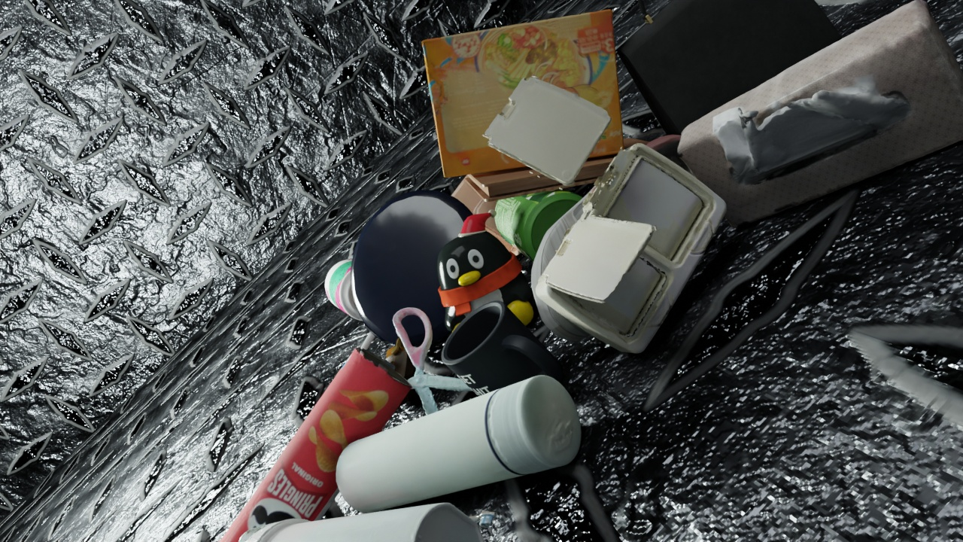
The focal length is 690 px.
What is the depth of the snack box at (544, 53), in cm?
74.3
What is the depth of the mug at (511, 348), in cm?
57.8
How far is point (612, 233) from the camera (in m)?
0.442
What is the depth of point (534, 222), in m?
0.722
